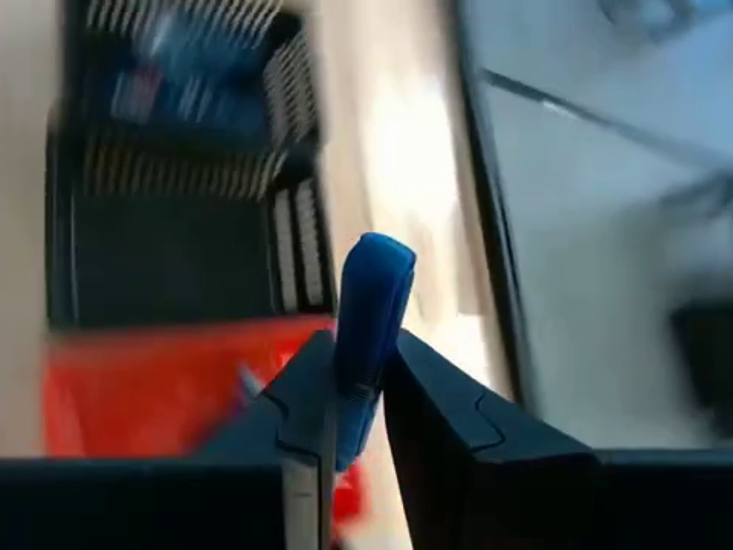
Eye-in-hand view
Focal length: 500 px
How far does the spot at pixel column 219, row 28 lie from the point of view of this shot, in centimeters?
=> Close to 32.3 cm.
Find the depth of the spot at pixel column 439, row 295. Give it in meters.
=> Estimated at 0.428 m.
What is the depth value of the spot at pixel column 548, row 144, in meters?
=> 2.116 m from the camera.
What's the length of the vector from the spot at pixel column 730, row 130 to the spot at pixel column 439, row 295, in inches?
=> Roughly 132.5 in.
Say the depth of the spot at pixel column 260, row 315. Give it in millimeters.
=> The camera is 324 mm from the spot at pixel column 260, row 315.
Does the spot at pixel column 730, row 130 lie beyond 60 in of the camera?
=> Yes
